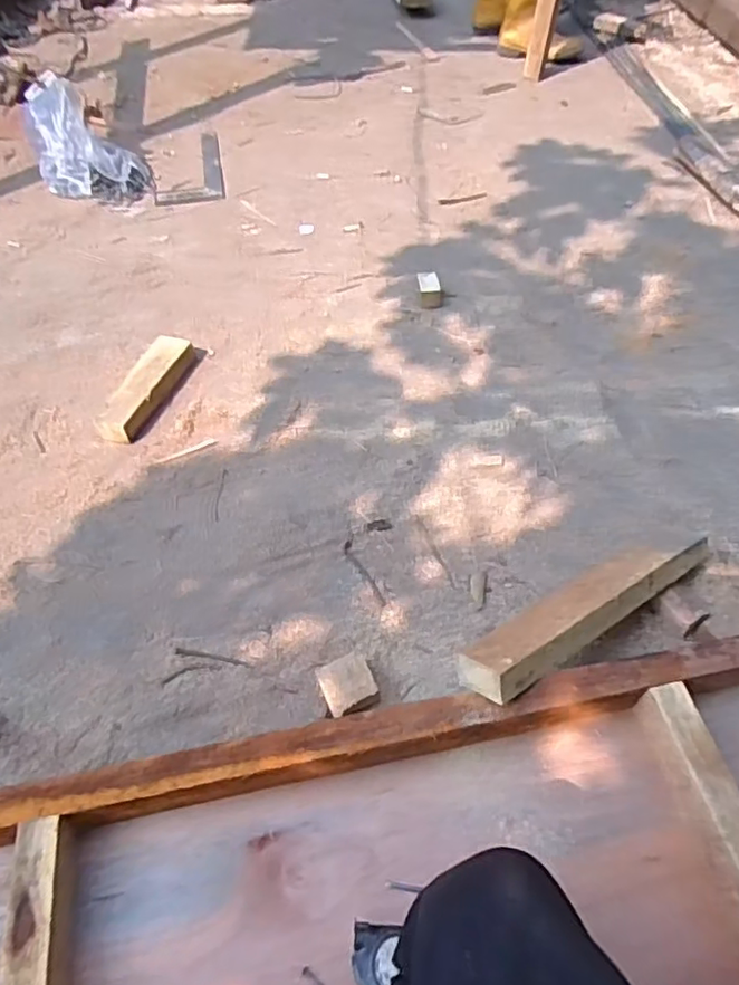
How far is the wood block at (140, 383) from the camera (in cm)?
106.7
